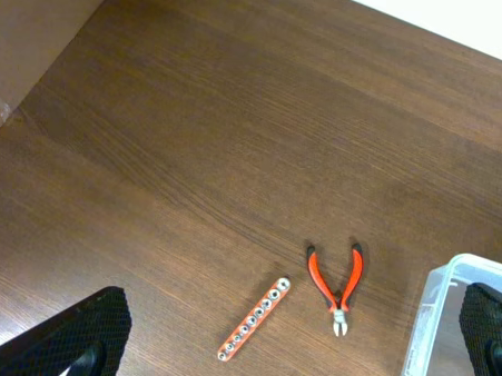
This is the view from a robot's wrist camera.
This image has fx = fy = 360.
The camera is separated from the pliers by 17.4 inches.
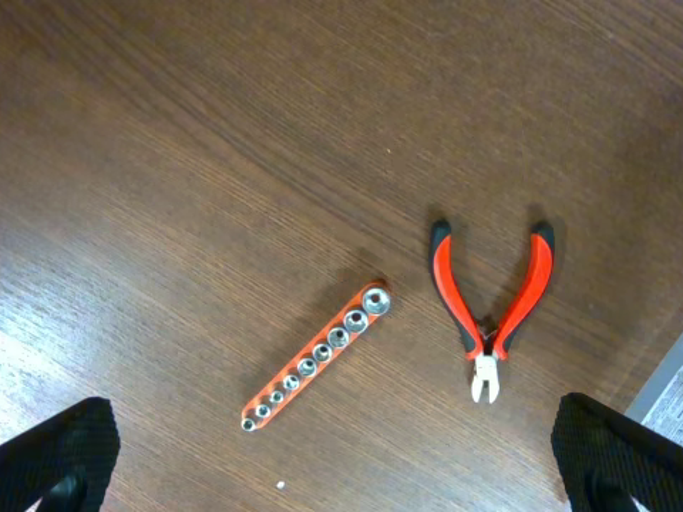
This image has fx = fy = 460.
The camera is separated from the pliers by 10.7 inches.
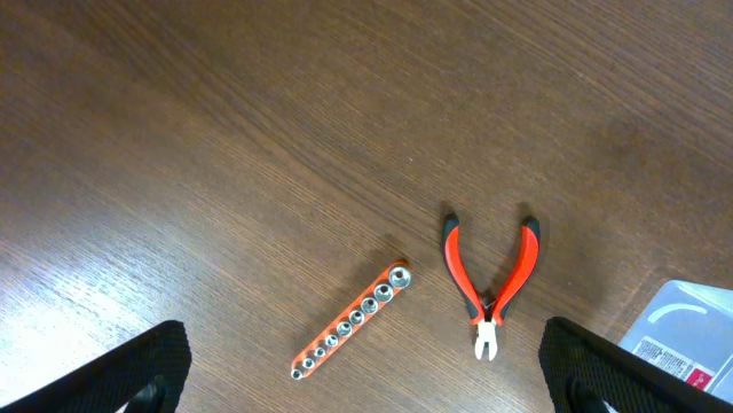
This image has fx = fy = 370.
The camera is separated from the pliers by 10.8 inches.
